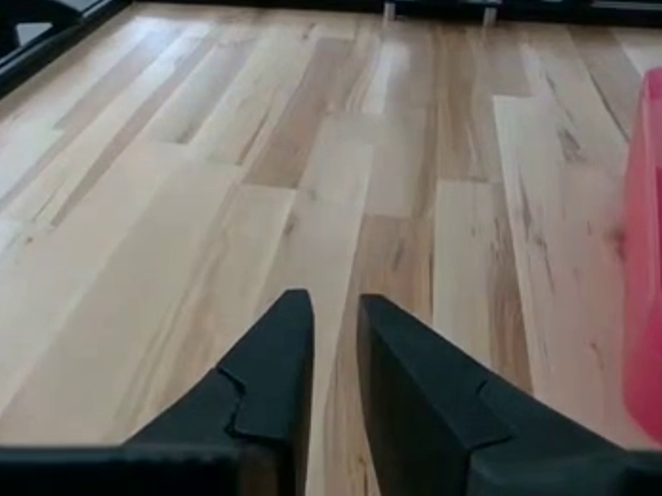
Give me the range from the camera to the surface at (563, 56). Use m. roughly 0.598 meters
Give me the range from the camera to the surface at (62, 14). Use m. roughly 0.595 meters
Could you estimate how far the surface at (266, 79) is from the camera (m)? roughly 0.543 meters
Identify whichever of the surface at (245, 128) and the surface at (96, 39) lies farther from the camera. the surface at (96, 39)
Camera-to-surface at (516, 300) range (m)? roughly 0.324 meters
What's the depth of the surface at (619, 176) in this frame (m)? roughly 0.423 meters
